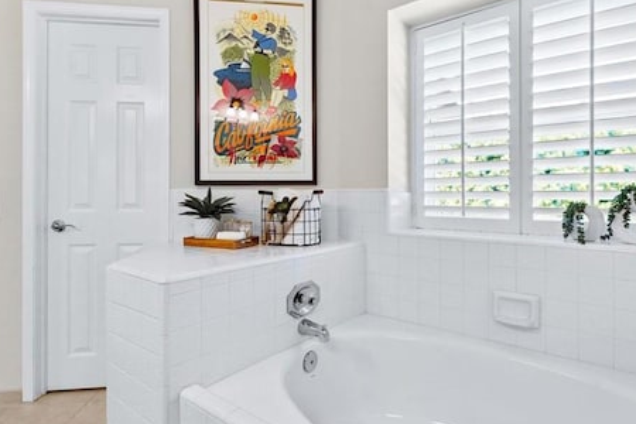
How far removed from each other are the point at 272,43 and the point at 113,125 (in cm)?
95

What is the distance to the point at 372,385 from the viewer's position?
1735 millimetres

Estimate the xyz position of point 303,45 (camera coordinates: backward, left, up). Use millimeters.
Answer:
(-2241, 75, 889)

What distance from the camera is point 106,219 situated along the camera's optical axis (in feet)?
7.56

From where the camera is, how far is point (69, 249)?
2295mm

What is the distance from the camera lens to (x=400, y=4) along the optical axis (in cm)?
204

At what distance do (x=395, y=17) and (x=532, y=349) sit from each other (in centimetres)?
165

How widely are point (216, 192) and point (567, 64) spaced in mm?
1737

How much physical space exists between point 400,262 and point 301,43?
4.13ft

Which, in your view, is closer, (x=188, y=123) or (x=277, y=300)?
(x=277, y=300)

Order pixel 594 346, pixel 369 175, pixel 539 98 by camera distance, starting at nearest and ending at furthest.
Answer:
pixel 594 346 < pixel 539 98 < pixel 369 175

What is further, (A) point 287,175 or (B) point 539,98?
(A) point 287,175

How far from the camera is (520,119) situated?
72.4 inches

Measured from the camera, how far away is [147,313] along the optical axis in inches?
51.6

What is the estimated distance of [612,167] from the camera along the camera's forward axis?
1.61m

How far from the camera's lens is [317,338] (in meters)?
1.69

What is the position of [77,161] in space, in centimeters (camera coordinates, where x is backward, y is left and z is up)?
(-227, 126, 27)

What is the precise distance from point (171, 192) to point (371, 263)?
1080mm

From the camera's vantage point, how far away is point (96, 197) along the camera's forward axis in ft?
7.53

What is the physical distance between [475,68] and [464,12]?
0.30m

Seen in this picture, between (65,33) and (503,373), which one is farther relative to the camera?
(65,33)

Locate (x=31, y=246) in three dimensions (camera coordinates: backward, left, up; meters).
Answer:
(-2.16, 1.41, -0.17)

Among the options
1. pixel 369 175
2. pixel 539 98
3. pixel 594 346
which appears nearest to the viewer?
pixel 594 346
